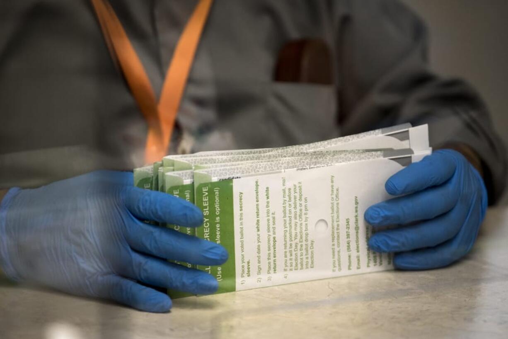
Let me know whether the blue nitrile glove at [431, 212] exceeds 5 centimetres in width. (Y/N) Y
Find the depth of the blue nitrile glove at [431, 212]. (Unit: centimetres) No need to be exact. around 61 centimetres
